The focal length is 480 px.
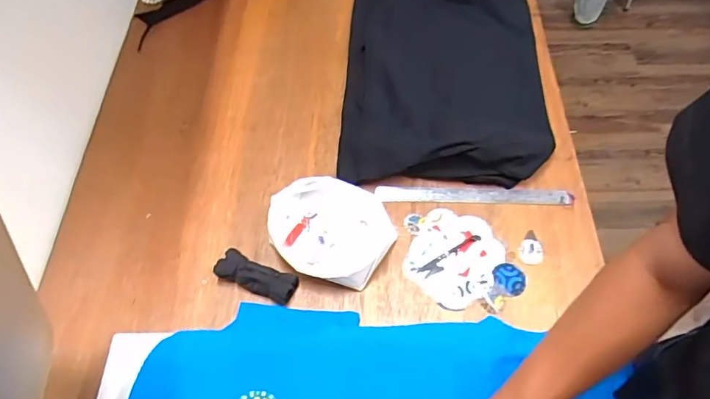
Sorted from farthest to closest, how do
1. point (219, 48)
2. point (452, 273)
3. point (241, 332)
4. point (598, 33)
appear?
point (598, 33), point (219, 48), point (452, 273), point (241, 332)

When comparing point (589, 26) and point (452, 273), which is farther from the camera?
point (589, 26)

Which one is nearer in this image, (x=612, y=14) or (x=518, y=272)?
(x=518, y=272)

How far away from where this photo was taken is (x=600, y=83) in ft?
6.588

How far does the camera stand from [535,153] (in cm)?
82.0

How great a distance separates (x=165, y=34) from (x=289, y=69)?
0.276m

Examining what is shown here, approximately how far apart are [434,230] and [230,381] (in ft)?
1.259

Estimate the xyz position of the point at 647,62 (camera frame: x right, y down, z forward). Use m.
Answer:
(1.287, -0.605, 2.068)

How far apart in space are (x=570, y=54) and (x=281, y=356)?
1965 mm

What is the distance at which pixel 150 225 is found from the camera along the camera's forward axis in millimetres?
861

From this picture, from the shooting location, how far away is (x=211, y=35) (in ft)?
3.443

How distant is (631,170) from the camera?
176.8cm

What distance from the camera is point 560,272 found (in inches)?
29.51

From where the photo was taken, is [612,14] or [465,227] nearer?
[465,227]

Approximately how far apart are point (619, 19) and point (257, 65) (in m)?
1.951

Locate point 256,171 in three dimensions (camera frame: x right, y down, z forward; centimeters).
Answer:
(-17.4, -4.9, 87.3)

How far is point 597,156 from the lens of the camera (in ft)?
5.932

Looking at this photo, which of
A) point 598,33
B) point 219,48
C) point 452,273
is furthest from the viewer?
point 598,33

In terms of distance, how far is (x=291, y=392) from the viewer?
59.3 cm

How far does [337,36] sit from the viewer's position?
1.063 meters

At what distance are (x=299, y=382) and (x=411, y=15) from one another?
2.594ft

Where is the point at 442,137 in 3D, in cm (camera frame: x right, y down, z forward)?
(14.8, -10.3, 80.6)

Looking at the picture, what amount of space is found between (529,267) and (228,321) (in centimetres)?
47.7
